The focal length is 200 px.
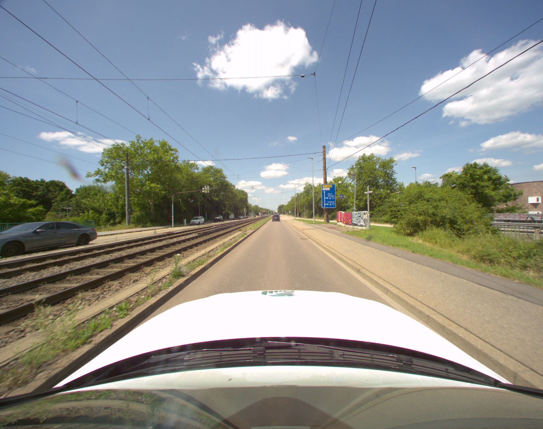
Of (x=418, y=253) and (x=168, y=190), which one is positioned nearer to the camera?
(x=418, y=253)

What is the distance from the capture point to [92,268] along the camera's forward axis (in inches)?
242

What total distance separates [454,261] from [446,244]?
3.77m

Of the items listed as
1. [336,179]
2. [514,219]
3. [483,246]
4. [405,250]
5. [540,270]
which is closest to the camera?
[540,270]

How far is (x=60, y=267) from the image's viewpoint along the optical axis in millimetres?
6433

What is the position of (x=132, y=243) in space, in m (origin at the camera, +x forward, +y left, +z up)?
(12.37, 8.69, -1.81)

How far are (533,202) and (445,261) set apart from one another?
287 feet

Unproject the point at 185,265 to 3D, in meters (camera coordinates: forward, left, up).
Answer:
(4.84, 2.15, -1.23)

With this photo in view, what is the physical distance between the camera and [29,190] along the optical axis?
53383mm

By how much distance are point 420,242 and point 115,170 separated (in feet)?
135

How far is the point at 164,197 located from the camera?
130 feet

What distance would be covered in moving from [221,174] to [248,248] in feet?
218

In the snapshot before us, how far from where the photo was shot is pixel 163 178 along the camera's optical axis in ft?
116

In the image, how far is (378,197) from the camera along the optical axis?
39416mm

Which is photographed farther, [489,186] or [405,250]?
[489,186]

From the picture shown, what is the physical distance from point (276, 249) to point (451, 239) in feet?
23.2

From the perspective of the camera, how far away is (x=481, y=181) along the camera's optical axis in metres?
23.5

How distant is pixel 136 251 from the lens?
928 cm

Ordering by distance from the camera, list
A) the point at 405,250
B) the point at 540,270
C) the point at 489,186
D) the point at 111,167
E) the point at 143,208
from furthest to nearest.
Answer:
the point at 143,208 → the point at 111,167 → the point at 489,186 → the point at 405,250 → the point at 540,270

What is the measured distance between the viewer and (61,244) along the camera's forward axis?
34.8 feet

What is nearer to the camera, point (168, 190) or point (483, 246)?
point (483, 246)

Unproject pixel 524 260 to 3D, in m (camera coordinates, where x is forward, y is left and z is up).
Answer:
(4.00, -4.92, -0.93)

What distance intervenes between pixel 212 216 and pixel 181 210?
23.7 metres
